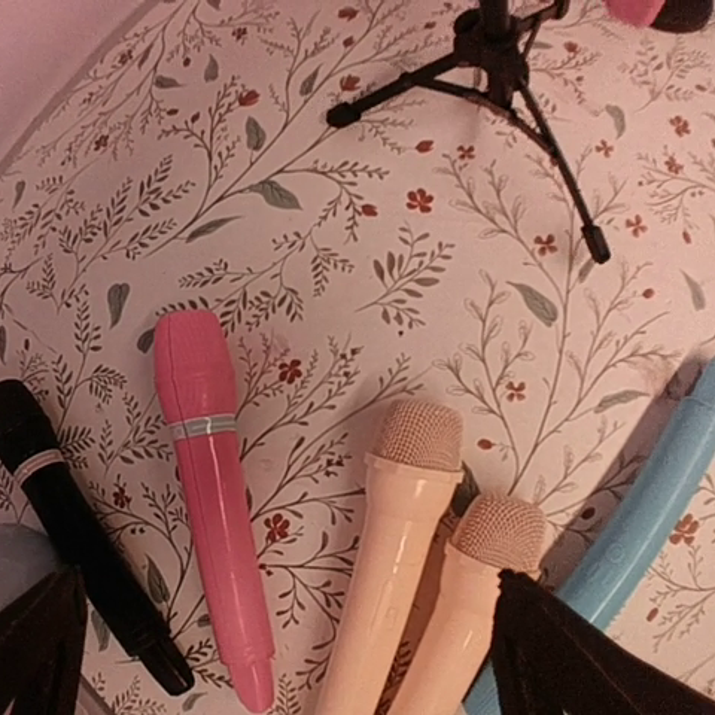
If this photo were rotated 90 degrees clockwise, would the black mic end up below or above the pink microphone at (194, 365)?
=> Above.
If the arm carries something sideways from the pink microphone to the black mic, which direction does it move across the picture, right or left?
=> Left.
